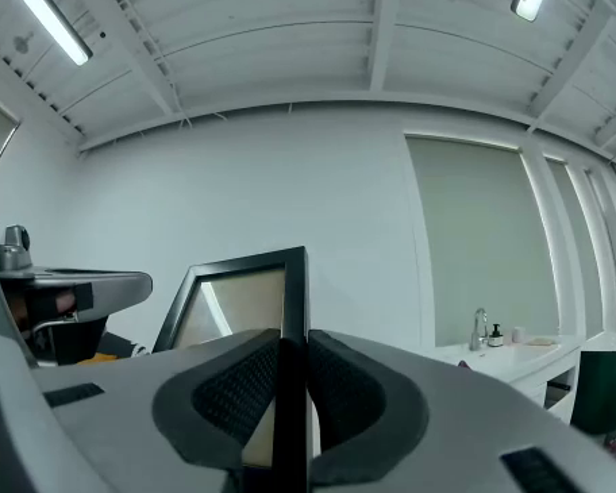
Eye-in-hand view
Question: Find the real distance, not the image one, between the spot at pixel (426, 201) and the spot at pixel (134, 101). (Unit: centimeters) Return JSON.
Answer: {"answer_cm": 302}

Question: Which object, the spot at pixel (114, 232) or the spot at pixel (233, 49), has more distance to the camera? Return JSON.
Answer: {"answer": "spot at pixel (114, 232)"}

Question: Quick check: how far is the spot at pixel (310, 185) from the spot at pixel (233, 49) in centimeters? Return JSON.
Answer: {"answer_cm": 132}

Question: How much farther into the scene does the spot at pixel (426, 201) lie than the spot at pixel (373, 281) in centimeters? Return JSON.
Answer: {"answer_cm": 18}

